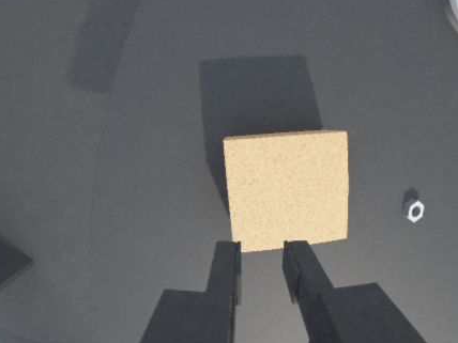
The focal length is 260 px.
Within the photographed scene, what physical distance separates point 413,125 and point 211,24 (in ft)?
0.909

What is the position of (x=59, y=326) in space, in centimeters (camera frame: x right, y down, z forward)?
(-96.0, 87.3, 108.2)

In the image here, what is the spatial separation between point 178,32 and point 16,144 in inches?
43.93

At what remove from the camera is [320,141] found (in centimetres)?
21.6

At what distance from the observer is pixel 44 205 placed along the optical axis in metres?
0.957

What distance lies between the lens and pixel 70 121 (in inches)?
35.20

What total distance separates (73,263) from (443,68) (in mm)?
1371

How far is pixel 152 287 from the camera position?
31.3 centimetres

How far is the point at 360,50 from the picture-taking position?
0.259 meters

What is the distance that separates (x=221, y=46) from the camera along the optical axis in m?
0.262

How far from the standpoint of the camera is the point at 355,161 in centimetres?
28.2

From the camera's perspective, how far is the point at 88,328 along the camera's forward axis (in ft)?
3.516

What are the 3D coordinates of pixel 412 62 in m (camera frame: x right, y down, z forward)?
(0.235, -0.139, 0.259)

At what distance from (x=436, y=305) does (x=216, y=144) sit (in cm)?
47.2

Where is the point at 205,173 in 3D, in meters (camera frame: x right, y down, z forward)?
(-0.026, 0.002, 0.286)

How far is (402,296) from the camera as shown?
31.8cm
